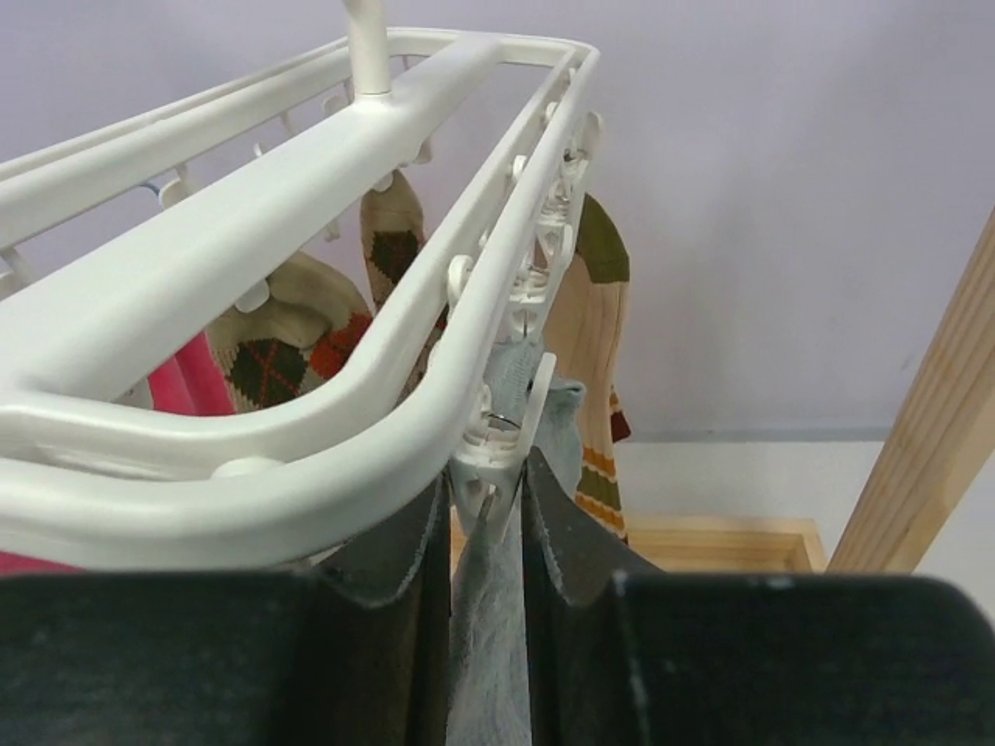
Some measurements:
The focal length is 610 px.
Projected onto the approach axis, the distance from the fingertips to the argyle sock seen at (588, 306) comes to 0.180m.
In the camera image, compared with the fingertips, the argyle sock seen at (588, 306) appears higher.
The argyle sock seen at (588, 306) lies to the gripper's right.
